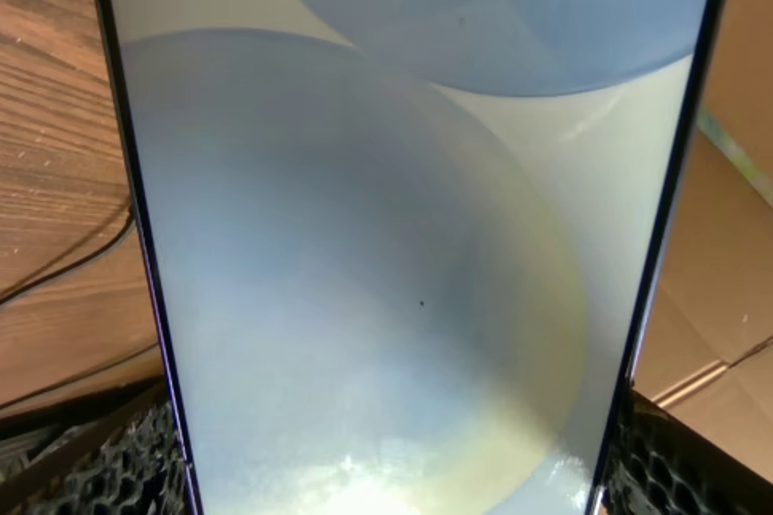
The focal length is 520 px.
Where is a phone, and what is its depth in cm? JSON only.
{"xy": [408, 102], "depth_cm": 6.8}
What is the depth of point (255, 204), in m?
0.07
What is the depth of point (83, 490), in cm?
6.2
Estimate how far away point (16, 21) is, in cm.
17.3
